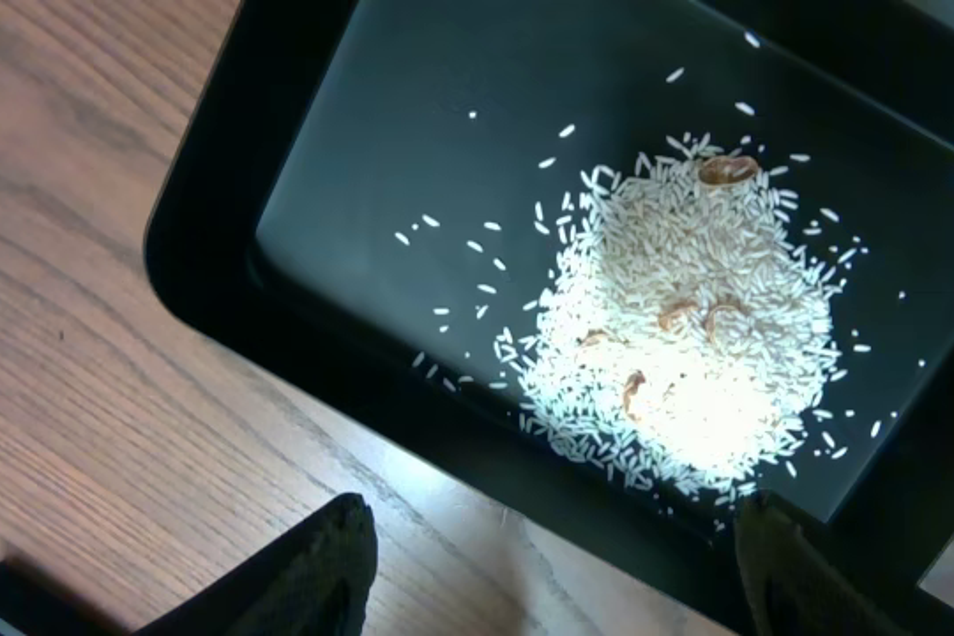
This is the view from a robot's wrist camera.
From the hand's current position, the black tray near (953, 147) is to the right.
In camera coordinates, the black tray has a depth of 20 centimeters.
As shown by the wrist cam, the gripper reaches the black tray in aim by moving up.
